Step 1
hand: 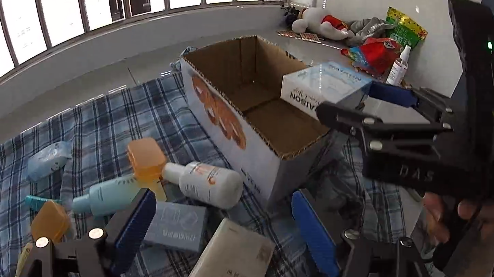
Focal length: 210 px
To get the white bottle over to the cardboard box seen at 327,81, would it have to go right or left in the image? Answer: Right
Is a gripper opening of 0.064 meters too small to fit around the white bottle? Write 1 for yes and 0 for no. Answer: 0
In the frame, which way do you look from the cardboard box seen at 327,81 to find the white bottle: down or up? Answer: Down
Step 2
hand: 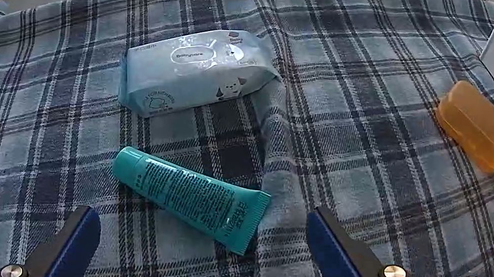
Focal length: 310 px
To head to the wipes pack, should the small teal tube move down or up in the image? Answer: Up
